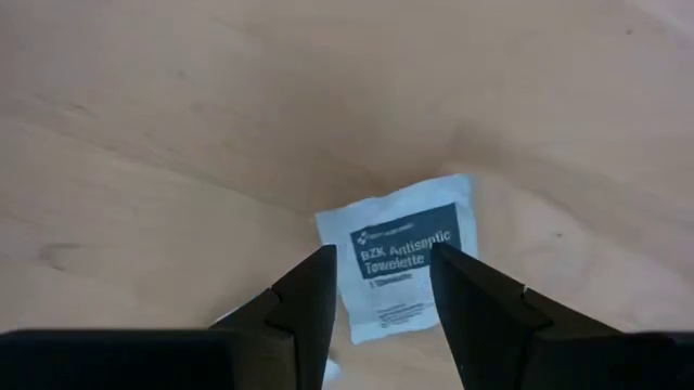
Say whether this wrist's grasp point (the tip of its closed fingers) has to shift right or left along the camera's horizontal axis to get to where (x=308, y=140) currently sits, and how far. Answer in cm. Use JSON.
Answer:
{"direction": "left", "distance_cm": 2.4}

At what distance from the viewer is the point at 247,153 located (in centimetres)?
11.1

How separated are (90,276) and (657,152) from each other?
7.89 inches

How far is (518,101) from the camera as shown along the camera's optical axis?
110 millimetres

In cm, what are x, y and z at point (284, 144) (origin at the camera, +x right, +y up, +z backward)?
(-2.1, 1.7, -11.1)

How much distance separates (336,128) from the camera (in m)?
0.11

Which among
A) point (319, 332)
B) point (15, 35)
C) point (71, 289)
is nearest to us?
point (319, 332)

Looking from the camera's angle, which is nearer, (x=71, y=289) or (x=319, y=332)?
(x=319, y=332)

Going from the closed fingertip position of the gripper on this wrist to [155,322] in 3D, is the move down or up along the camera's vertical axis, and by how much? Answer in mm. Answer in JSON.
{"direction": "down", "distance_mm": 27}

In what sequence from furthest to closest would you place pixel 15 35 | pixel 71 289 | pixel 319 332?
pixel 71 289
pixel 15 35
pixel 319 332

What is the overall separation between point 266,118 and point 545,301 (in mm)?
88

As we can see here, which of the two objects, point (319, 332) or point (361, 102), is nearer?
point (319, 332)

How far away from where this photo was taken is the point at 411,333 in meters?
0.13

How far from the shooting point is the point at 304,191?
0.12 metres

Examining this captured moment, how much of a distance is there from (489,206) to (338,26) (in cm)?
7.6

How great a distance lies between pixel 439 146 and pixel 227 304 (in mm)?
93

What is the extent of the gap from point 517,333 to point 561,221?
80 millimetres

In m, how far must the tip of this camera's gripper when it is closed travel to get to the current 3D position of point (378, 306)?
0.03

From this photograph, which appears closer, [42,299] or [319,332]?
[319,332]

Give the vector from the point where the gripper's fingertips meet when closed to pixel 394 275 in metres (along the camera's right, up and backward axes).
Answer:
(0.005, -0.009, -0.014)

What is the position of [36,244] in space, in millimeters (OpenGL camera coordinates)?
(-105, -16, -116)

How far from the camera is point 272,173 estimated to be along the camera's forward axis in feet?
0.37

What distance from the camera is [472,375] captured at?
78 mm

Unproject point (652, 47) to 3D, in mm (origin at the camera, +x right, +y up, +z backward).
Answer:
(94, 47, -108)

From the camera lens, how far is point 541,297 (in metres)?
0.07

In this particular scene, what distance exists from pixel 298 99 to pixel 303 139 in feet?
0.04

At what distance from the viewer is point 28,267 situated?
11.8 cm
